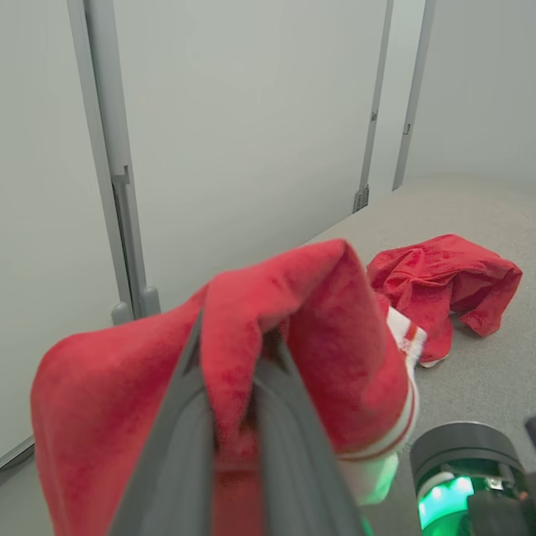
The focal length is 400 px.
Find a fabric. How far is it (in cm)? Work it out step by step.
Location: (440, 277)
Endpoints: (426, 241), (474, 331)
Span in the image = sqrt((474 - 426)**2 + (331 - 241)**2) = 102 px
True span ~ 12.5 cm
Distance from the camera = focal length * true span / span in the image = 400 * 12.5 / 102 = 49.0 cm
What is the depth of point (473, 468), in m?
0.150
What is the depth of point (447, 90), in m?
1.234
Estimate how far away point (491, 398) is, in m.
0.423
